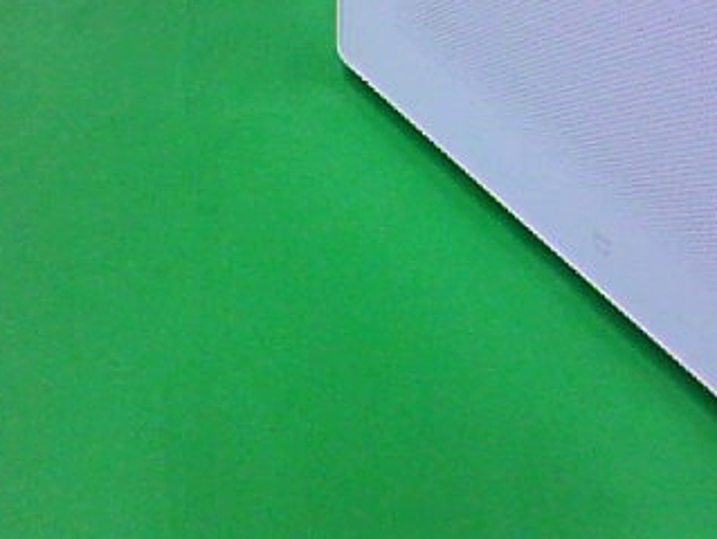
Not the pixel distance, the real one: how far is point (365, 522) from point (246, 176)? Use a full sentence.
A straight line from point (365, 522) to point (246, 176) would be 180 mm long.
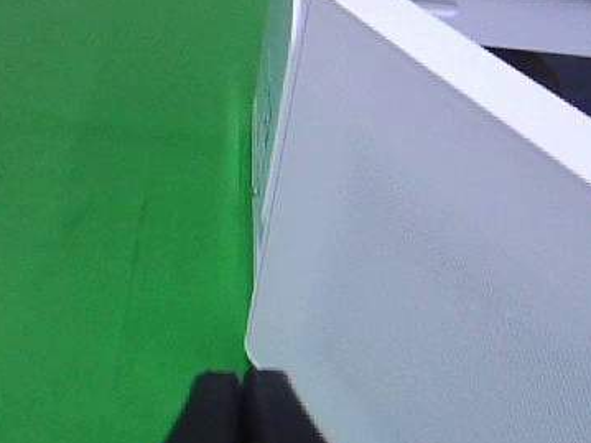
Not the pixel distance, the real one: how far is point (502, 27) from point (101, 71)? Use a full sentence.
A straight line from point (502, 27) to point (101, 71) would be 446 mm long.
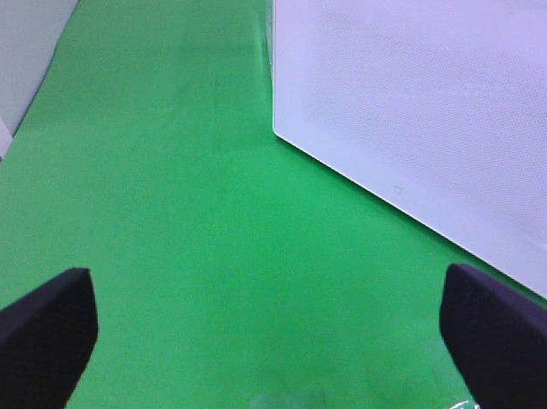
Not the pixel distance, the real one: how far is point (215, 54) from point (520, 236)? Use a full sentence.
A straight line from point (215, 54) to point (520, 236) would be 541 mm long.
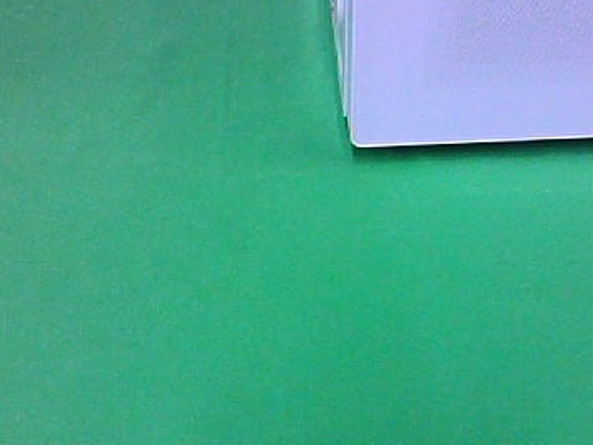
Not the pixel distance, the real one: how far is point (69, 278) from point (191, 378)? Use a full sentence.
A straight line from point (69, 278) to point (191, 378) would be 108 mm long.
